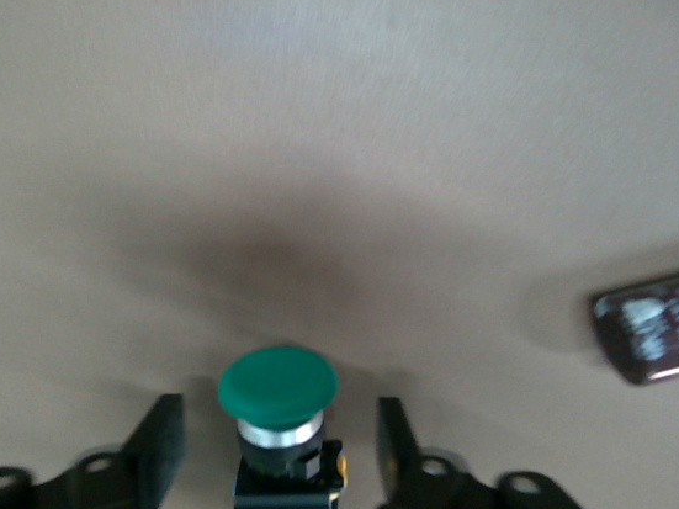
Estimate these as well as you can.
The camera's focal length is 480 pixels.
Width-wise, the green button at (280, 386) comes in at 3.8 cm.
